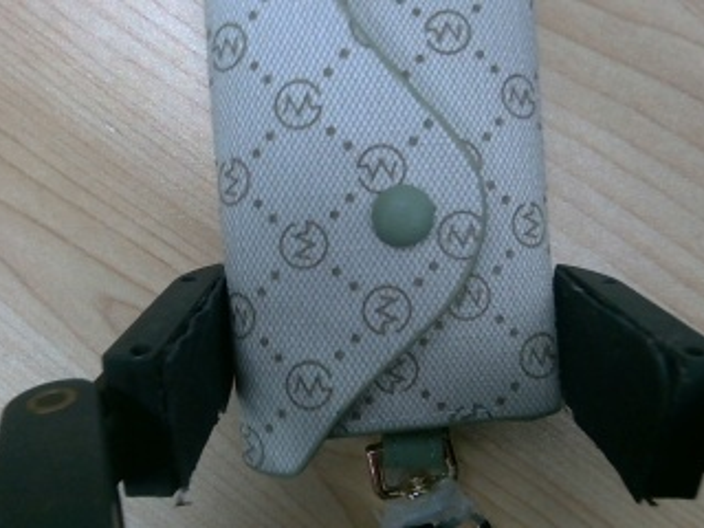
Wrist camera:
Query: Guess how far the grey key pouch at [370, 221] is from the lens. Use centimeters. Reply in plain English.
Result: Roughly 7.4 cm.
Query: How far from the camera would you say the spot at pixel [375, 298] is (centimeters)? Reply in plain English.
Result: Estimated at 7.5 cm.
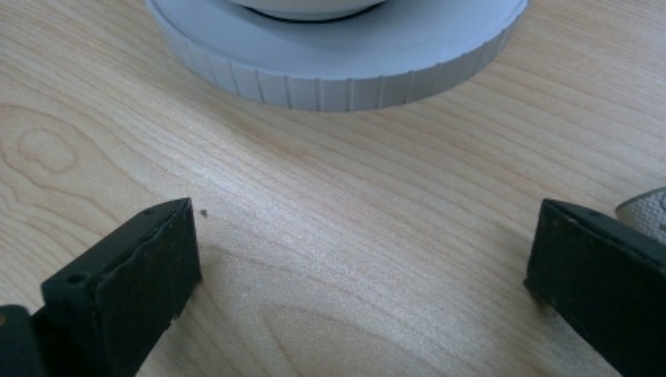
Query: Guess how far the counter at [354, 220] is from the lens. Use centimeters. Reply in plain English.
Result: Roughly 10.2 cm.
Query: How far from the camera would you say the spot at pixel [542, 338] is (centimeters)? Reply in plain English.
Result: Estimated at 8.7 cm.
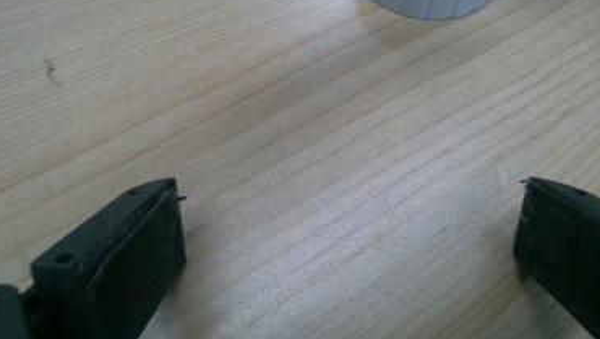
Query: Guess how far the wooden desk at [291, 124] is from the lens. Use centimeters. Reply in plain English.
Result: Roughly 11.7 cm.
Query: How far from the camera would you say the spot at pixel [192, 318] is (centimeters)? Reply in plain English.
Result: Estimated at 9.1 cm.
